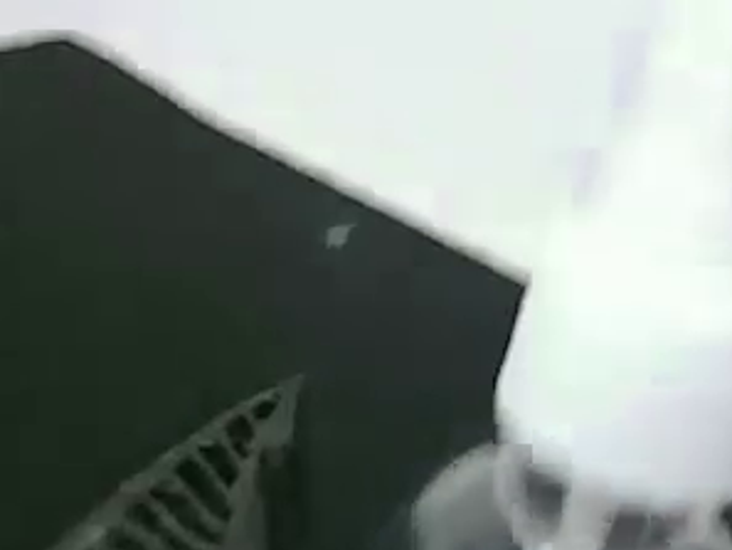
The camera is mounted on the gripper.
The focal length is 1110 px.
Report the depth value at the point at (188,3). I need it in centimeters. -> 41.4
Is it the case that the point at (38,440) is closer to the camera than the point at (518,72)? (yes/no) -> Yes
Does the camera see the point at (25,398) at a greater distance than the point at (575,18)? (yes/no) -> No
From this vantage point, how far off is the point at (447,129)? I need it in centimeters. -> 37.2
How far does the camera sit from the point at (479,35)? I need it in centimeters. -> 35.4
